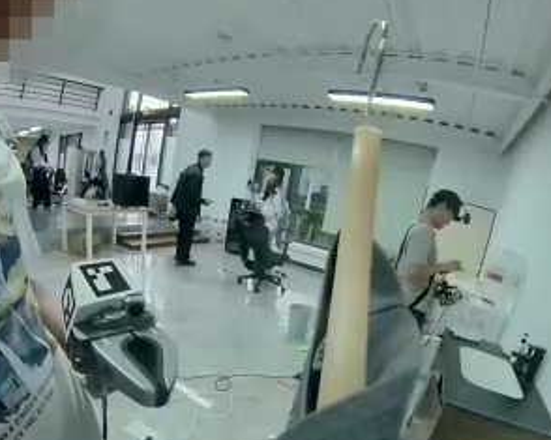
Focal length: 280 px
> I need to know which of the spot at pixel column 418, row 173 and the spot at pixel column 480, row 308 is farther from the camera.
The spot at pixel column 418, row 173
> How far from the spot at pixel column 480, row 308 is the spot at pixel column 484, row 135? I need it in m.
3.22 m
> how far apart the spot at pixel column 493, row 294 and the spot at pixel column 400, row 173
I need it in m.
2.83 m
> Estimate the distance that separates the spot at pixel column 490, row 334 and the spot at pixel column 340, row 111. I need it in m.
4.00 m
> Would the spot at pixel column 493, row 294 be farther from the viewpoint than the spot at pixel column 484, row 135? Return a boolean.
False
